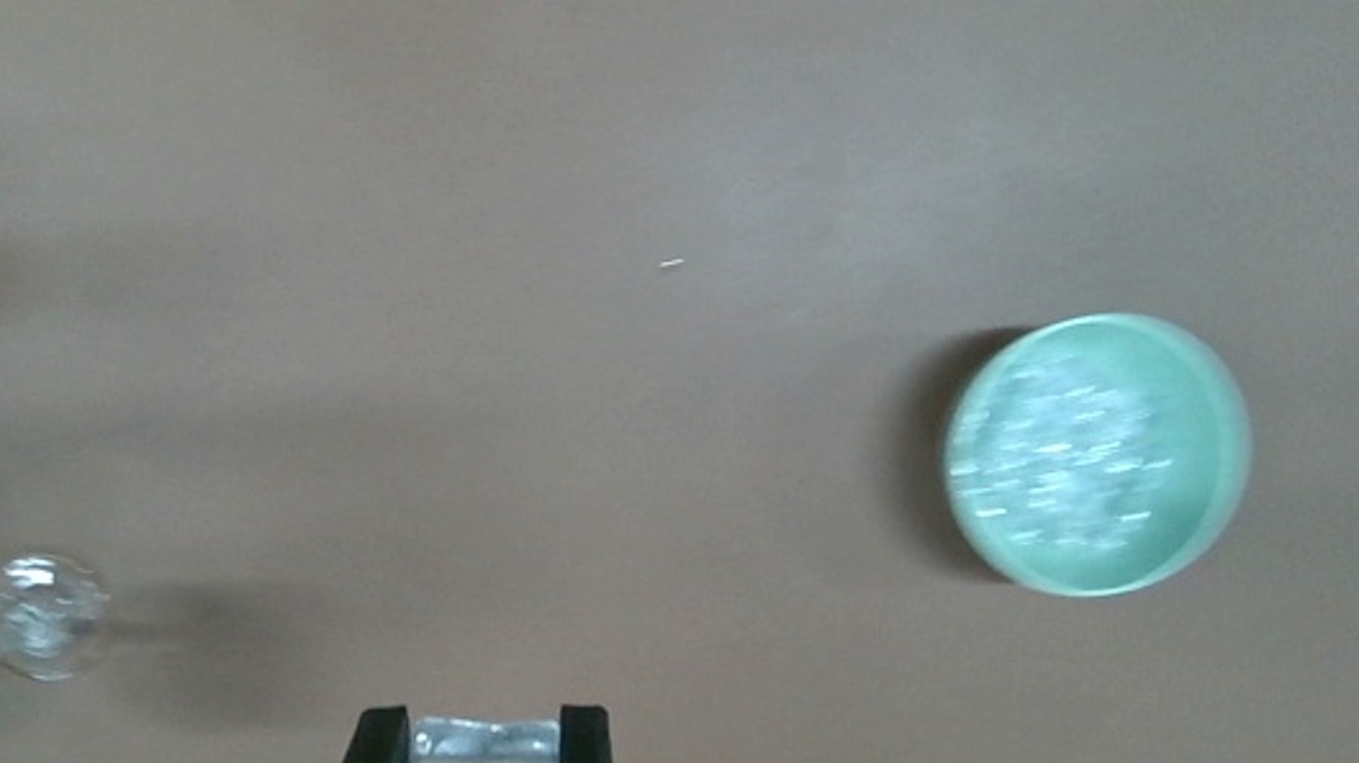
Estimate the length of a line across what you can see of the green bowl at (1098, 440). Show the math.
Actual size ~ 13.4 cm
Opposite edges: (1064, 321), (1131, 588)
Size in pixels = sqrt((1131 - 1064)**2 + (588 - 321)**2) = 275 px
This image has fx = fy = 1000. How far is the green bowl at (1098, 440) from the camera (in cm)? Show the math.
Distance = focal length * actual size / size in pixels = 1000 * 13.4 / 275 = 48.7 cm
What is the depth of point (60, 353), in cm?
52.0
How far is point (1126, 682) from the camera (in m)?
0.534
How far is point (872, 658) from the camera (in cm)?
53.3
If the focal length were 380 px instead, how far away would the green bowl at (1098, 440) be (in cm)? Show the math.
Distance = focal length * actual size / size in pixels = 380 * 13.4 / 275 = 18.5 cm
